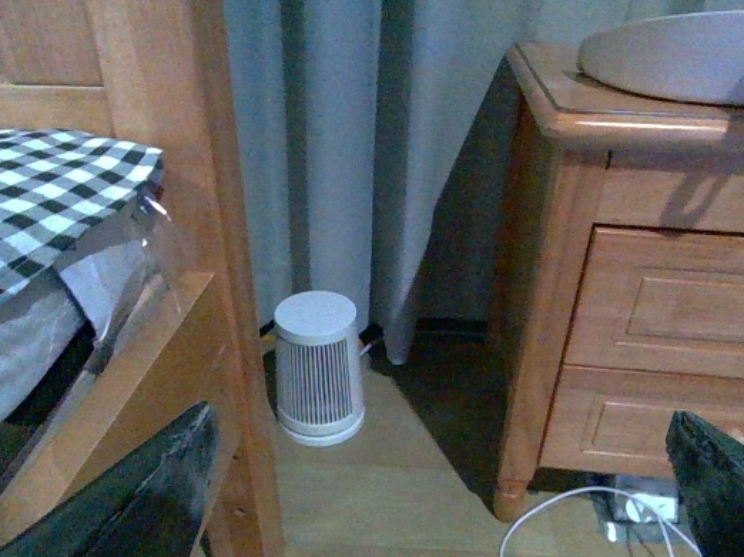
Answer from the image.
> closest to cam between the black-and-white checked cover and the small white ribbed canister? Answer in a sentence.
The black-and-white checked cover sits closer.
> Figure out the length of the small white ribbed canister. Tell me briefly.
Roughly 22.7 cm at its longest.
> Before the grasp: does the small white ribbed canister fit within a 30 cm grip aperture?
yes
